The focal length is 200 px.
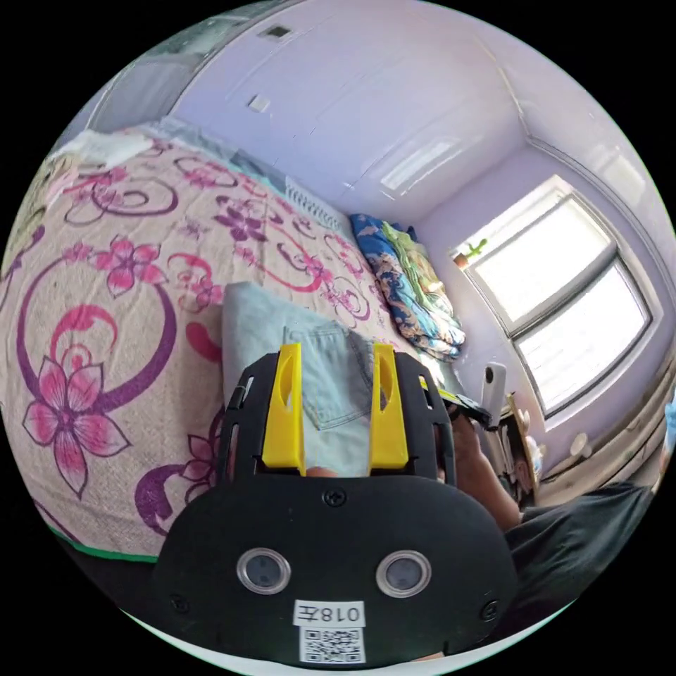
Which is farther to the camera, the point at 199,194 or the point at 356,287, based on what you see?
the point at 356,287

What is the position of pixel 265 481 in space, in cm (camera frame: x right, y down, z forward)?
(-2.3, 4.2, 4.9)

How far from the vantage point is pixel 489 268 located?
1.205m

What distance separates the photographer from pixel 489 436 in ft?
2.278

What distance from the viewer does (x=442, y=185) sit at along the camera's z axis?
4.186ft

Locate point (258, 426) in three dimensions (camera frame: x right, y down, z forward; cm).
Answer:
(-3.3, 3.3, 7.1)

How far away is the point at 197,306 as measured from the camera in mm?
237

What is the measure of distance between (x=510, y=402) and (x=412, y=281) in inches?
31.53

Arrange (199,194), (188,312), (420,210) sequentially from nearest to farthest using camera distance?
(188,312)
(199,194)
(420,210)

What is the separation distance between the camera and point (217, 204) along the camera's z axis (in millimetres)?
373

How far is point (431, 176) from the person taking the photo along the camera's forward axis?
1195 mm

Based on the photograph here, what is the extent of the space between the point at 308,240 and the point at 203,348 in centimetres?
57.7

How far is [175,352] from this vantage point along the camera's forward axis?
18.5cm

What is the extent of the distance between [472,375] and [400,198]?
1.495m

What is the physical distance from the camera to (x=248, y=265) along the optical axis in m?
0.362

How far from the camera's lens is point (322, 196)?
4.032ft

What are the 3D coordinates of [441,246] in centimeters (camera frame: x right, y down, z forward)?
(83.4, -80.1, 142.3)

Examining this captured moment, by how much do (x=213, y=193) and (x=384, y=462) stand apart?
658 mm

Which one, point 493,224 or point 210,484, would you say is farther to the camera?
point 493,224

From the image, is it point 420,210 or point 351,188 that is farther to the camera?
point 420,210

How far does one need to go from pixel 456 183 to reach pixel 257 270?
1985 millimetres

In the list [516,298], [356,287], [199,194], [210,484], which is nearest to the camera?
[210,484]

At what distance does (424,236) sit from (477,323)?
910mm
